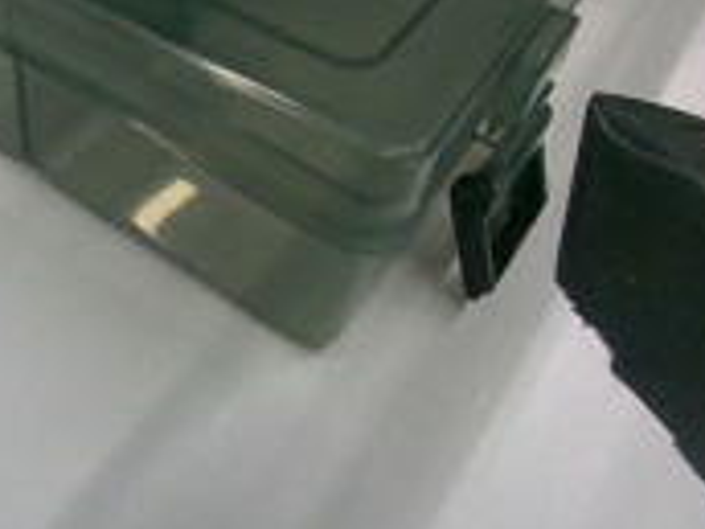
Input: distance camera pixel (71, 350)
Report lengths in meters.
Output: Estimated at 0.140 meters.
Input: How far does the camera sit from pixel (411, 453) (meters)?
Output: The camera is 0.143 meters from pixel (411, 453).
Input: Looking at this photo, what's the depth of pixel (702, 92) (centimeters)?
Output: 21.3 centimeters, roughly.
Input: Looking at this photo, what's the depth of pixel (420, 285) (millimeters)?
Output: 163 millimeters from the camera.
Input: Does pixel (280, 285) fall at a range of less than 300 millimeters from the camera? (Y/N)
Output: Y.
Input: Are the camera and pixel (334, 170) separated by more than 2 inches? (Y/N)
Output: Y.
